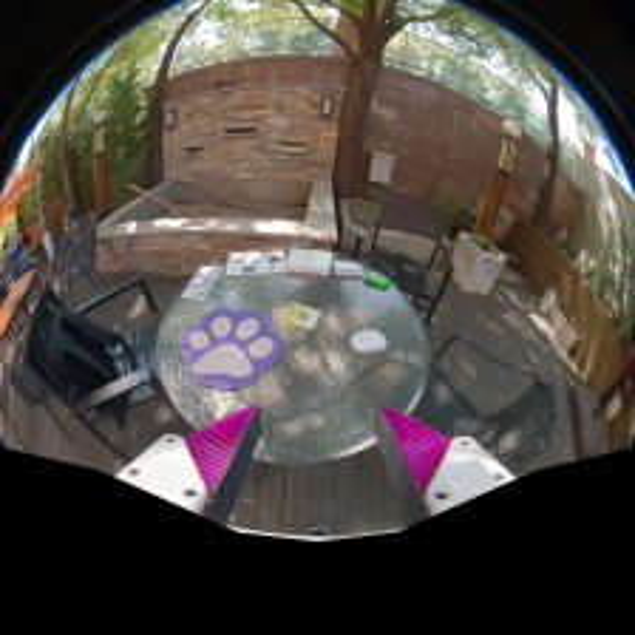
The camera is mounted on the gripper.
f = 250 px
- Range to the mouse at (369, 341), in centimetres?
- 62.5 cm
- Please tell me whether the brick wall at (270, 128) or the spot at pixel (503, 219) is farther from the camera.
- The spot at pixel (503, 219)
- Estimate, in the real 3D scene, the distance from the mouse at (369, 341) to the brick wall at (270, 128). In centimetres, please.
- 322.4 cm
